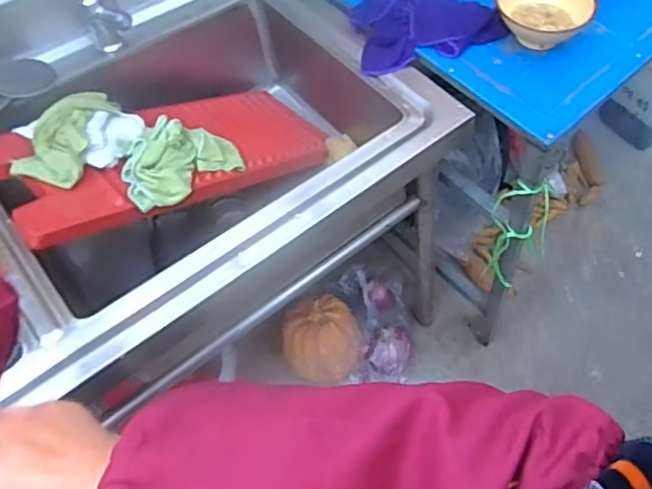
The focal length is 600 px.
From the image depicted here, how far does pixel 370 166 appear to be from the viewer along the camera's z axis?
0.826 meters

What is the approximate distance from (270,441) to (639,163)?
5.458ft

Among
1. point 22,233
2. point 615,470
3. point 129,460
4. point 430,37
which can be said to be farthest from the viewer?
point 430,37

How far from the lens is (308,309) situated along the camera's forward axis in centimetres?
131.1

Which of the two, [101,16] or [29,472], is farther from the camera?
[101,16]

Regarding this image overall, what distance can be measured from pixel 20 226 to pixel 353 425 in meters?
0.658

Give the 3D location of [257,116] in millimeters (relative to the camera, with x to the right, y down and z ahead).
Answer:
(-112, -236, 1127)

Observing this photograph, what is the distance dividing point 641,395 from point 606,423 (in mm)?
1196

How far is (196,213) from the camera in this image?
3.737ft

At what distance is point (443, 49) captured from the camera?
89.3 centimetres

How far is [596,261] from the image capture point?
1.511 metres

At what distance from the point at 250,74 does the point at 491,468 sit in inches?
40.94

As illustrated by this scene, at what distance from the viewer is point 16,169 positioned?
875 mm

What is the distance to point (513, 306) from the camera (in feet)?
4.805

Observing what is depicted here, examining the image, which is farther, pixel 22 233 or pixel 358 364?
pixel 358 364

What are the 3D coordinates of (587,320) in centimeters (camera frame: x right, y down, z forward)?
(63.8, 18.6, 138.8)

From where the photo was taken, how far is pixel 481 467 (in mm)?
268

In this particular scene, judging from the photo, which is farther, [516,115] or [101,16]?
[101,16]

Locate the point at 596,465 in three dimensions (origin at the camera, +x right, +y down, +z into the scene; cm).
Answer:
(12.4, 10.1, 26.5)

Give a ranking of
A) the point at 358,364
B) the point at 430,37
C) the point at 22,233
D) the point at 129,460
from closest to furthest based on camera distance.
the point at 129,460, the point at 22,233, the point at 430,37, the point at 358,364

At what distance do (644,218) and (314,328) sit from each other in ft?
3.151

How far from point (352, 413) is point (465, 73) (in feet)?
2.324

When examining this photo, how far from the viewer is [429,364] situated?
141.6cm
